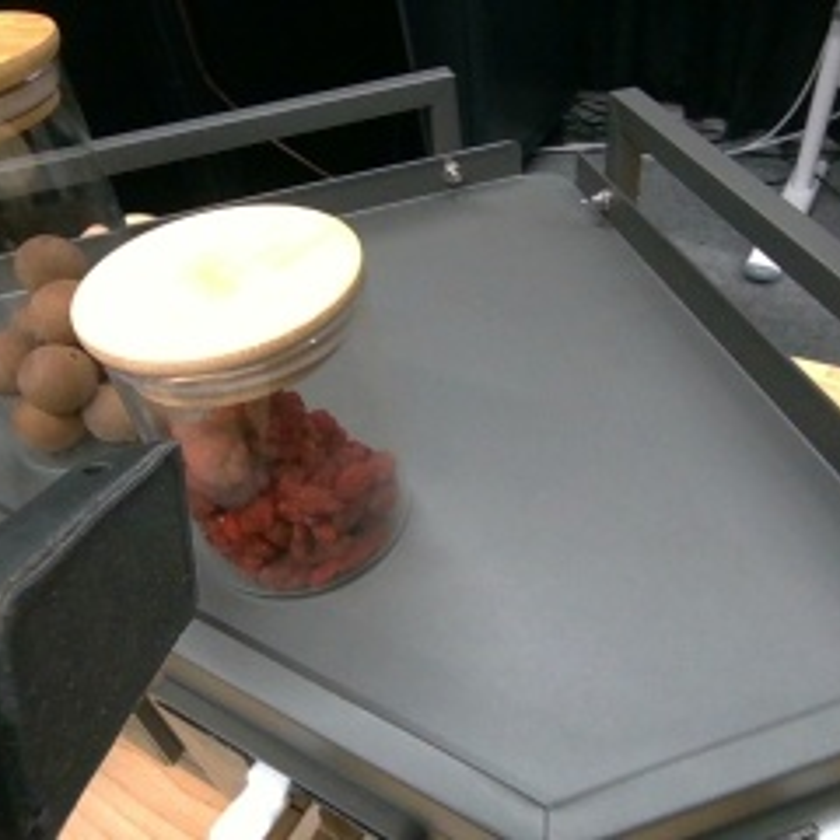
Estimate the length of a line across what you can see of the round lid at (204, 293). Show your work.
Real size: about 6.4 cm
Edges: (74, 326), (359, 255)
Apparent size = sqrt((359 - 74)^2 + (326 - 255)^2) = 294 px
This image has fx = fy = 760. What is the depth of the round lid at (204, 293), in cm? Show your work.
Depth = focal length * real size / apparent size = 760 * 6.4 / 294 = 16.5 cm
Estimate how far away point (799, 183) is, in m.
1.681
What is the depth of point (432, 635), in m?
0.201
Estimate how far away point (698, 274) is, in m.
0.282
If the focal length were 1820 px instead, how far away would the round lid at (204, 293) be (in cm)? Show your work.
Depth = focal length * real size / apparent size = 1820 * 6.4 / 294 = 39.6 cm
